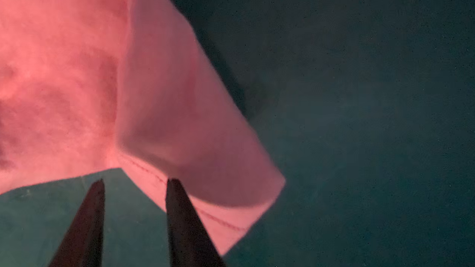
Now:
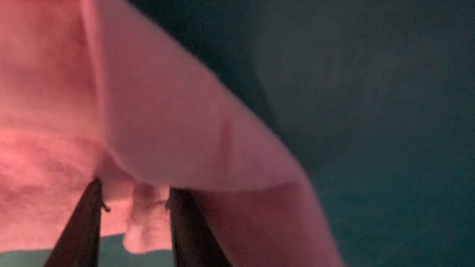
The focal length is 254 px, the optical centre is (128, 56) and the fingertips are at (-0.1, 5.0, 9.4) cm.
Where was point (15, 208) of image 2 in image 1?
[41, 143]
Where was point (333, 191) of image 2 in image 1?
[271, 131]
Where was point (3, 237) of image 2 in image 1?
[32, 165]
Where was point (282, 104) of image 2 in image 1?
[231, 62]
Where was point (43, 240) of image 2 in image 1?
[60, 171]
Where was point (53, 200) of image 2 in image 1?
[69, 142]
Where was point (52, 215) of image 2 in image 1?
[68, 153]
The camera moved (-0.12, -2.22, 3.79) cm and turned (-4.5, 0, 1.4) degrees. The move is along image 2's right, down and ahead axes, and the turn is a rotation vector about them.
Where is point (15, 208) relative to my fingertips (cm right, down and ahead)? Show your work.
In image 1: (41, 143)
Lens distortion: small
Without the rotation = (41, 143) rotated by (4.5, 0, -1.4) degrees = (45, 123)
Shift in y = 123 − 208 = -85 px
Pixels from centre = 123 − 56 = 67 px
Depth = (focal length × move down − pixels from centre × move ahead) / shift = (254 × (-2.22) − 67 × 3.79) / (-85) = (-563.88 − 253.93) / (-85) = -817.81 / (-85) = 9.6 cm
Right of the camera ≈ -4.3 cm
Down from the camera ≈ 5.4 cm
From the fingertips = (right, down, depth) − fingertips = (-4.3, 5.4, 9.6) − (-0.1, 5.0, 9.4) = (-4.2, 0.4, 0.2) cm
Would the fingertips close on that exact spot? maybe
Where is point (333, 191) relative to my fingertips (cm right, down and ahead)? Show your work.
In image 1: (271, 131)
Lens distortion: small
Without the rotation = (271, 131) rotated by (4.5, 0, -1.4) degrees = (270, 106)
Shift in y = 106 − 191 = -85 px
Pixels from centre = 106 − 56 = 50 px
Depth = (focal length × move down − pixels from centre × move ahead) / shift = (254 × (-2.22) − 50 × 3.79) / (-85) = (-563.88 − 189.5) / (-85) = -753.38 / (-85) = 8.9 cm
Right of the camera ≈ 7.2 cm
Down from the camera ≈ 4.4 cm
From the fingertips = (right, down, depth) − fingertips = (7.2, 4.4, 8.9) − (-0.1, 5.0, 9.4) = (7.3, -0.6, -0.5) cm
Would the fingertips close on that exact spot? no
